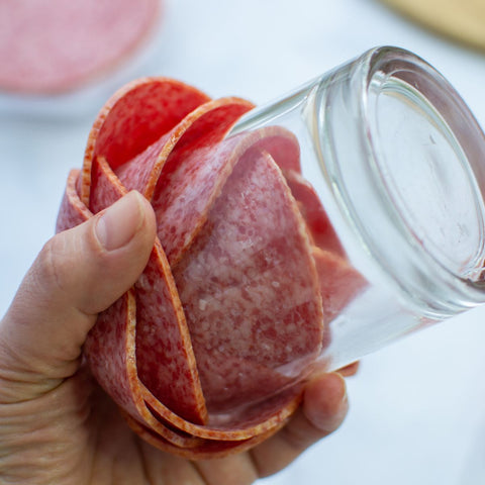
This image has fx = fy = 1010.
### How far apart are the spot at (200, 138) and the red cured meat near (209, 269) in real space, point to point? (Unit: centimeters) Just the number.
4.3

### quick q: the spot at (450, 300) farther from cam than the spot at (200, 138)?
no

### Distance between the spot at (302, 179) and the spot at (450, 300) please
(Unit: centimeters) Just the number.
4.7

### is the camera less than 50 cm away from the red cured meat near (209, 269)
yes

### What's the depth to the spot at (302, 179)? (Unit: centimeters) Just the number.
25.2

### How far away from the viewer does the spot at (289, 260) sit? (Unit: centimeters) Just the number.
25.4

